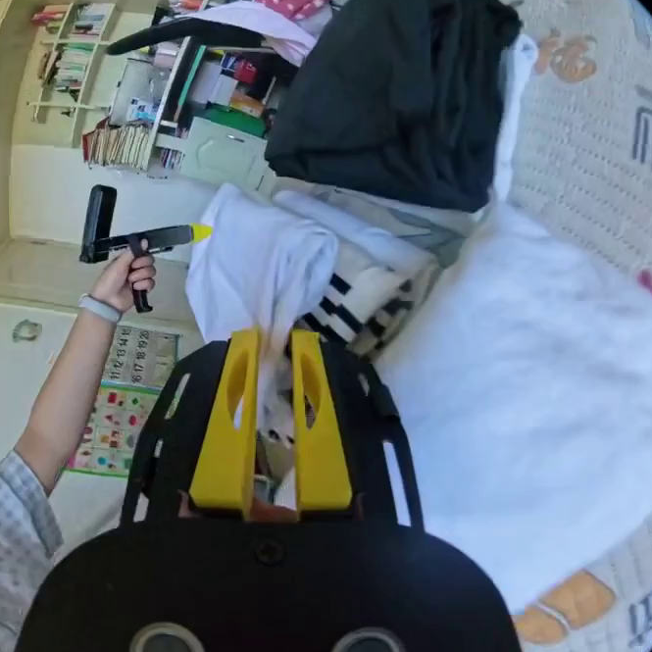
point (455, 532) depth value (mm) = 109
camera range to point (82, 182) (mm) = 1338
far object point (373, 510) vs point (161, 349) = point (161, 349)
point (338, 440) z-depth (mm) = 73
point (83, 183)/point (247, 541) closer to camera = point (247, 541)
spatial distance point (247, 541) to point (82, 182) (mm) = 2412
